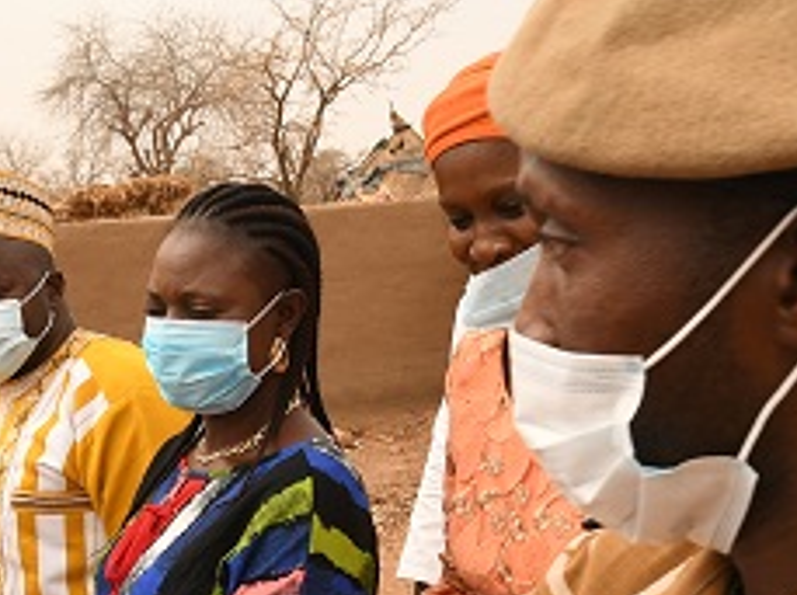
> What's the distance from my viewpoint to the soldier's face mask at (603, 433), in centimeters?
Around 109.1 centimeters.
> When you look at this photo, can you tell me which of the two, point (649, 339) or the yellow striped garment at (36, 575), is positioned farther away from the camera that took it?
The yellow striped garment at (36, 575) is deeper.
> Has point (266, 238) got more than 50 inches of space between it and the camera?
Yes
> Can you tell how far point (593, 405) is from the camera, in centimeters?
That's 109.1 centimeters.
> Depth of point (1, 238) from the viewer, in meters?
It's 2.634 meters away.
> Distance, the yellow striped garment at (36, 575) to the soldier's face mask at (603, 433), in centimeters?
134.0 centimeters
